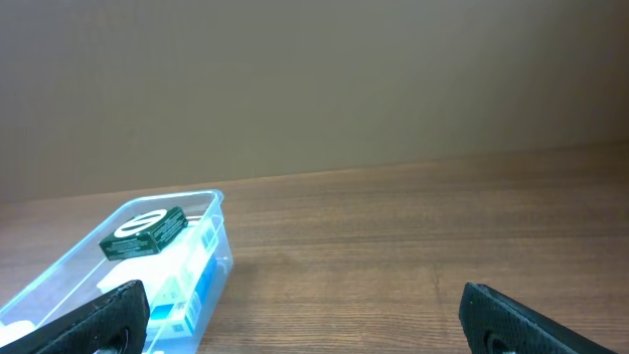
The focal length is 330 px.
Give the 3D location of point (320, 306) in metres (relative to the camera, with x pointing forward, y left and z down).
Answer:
(0.340, -0.006, 0.135)

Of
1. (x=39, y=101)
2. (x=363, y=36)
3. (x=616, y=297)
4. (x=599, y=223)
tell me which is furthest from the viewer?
(x=39, y=101)

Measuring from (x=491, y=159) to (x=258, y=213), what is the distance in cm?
42.3

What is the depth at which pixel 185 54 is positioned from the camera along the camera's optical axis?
0.564m

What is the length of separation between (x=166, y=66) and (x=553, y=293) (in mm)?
639

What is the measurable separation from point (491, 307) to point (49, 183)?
0.910 m

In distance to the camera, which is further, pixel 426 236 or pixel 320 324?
pixel 426 236

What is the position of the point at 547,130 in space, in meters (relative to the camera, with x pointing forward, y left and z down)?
(0.562, -0.404, -0.081)

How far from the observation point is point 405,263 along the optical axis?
37.6 cm

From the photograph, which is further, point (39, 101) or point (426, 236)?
point (39, 101)

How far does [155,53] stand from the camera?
22.39 inches

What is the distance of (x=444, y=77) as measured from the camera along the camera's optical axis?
0.540 m

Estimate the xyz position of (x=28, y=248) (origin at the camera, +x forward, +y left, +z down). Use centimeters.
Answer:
(54.4, 48.4, 12.2)

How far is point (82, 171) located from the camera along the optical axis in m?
0.703

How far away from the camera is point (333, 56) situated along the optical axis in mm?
542

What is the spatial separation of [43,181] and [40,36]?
1.065ft

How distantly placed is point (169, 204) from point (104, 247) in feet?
0.284

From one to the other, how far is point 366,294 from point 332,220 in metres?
0.153

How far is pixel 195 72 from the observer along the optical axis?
0.578m

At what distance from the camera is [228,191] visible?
0.630 meters

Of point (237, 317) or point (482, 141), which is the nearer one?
point (237, 317)

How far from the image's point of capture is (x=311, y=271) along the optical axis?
1.281ft

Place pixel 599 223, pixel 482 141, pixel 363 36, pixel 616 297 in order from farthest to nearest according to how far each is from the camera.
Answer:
pixel 482 141, pixel 363 36, pixel 599 223, pixel 616 297
